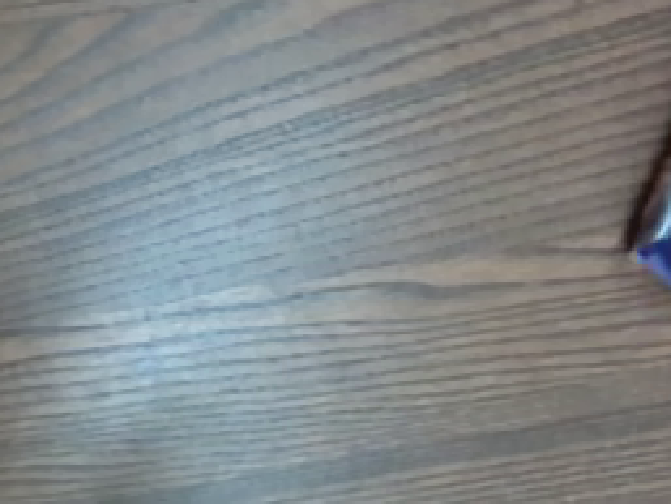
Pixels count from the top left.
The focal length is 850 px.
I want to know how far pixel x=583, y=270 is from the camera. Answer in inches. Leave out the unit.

15.3

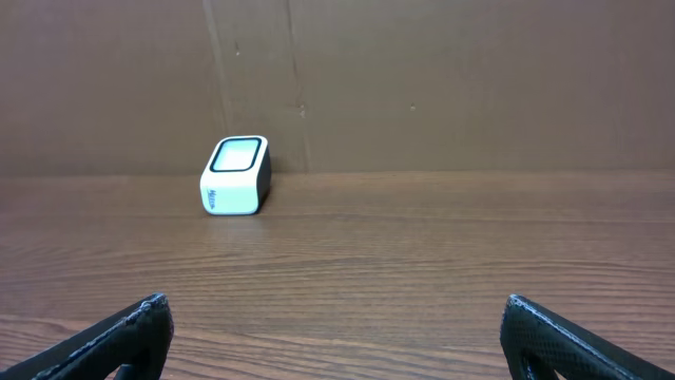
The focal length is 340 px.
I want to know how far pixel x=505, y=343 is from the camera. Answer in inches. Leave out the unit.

3.6

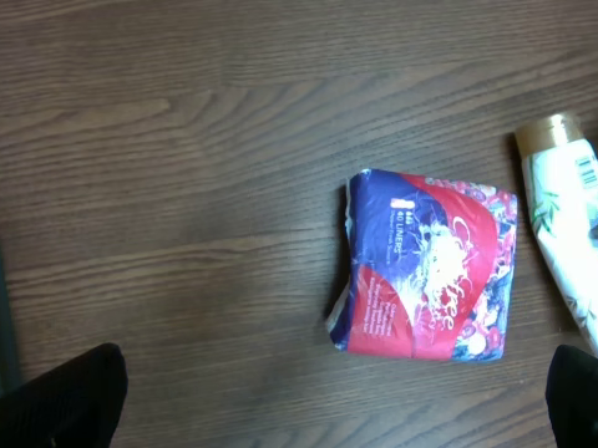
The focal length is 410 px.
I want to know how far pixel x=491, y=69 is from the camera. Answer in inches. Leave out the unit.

13.8

